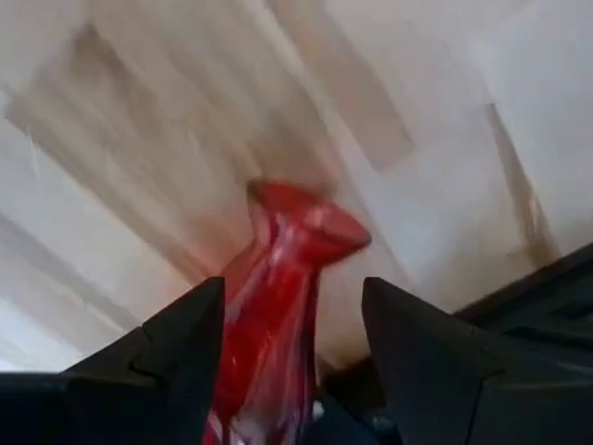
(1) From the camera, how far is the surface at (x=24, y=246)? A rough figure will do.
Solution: 15 centimetres.
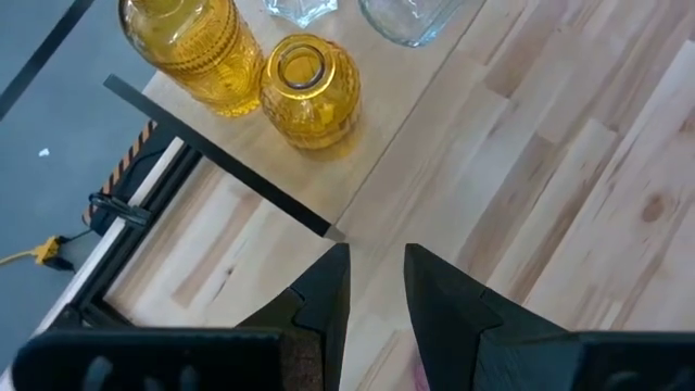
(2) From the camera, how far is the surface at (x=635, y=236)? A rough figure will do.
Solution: 39 centimetres.
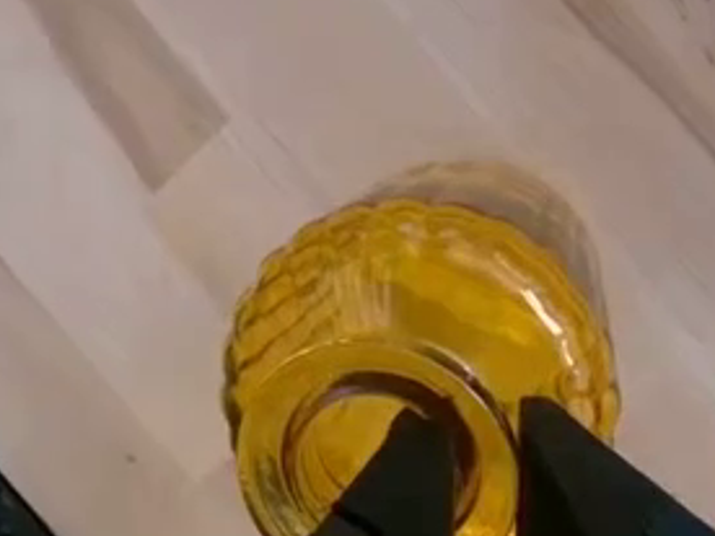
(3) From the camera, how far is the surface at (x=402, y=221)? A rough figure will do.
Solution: 12 centimetres.
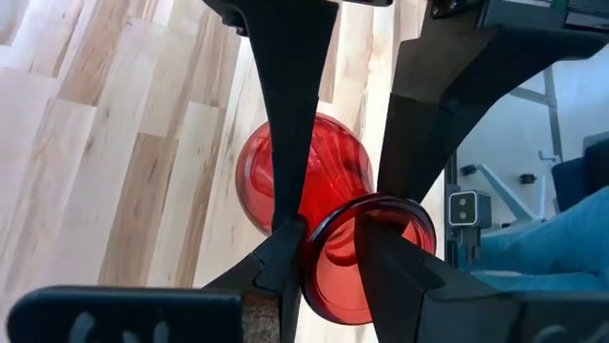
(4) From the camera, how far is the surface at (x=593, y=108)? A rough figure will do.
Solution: 213 centimetres.
